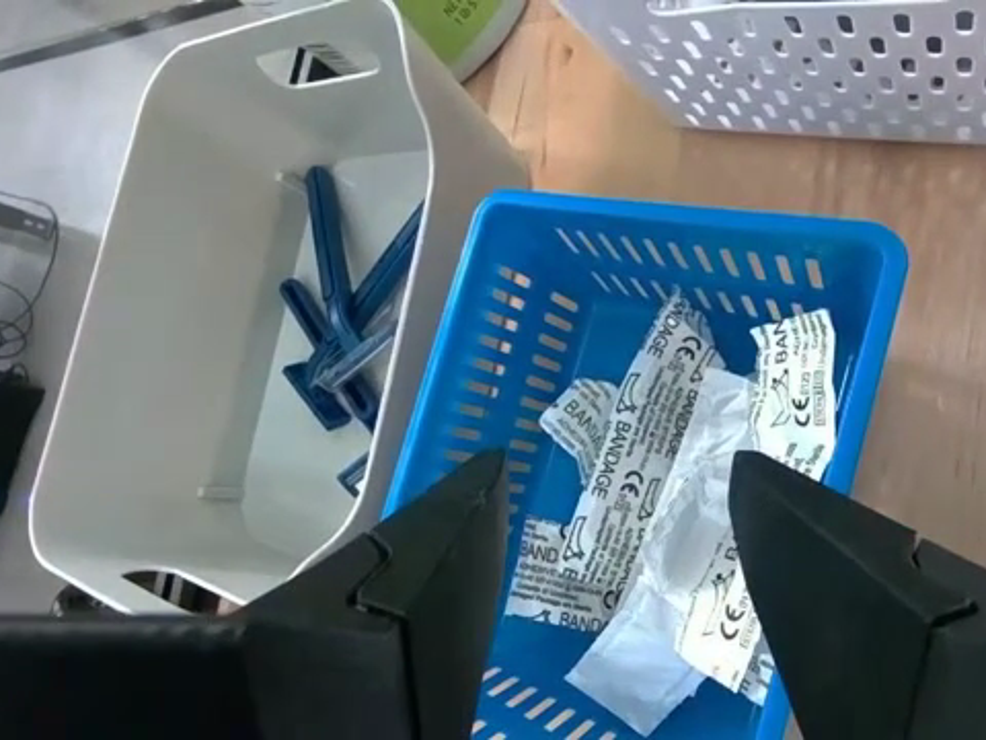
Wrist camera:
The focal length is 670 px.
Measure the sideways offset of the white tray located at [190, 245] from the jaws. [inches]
left 6.5
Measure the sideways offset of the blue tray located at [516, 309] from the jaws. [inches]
left 1.0
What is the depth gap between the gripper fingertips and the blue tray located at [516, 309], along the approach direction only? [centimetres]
10.1
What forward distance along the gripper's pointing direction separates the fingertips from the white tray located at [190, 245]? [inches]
7.0
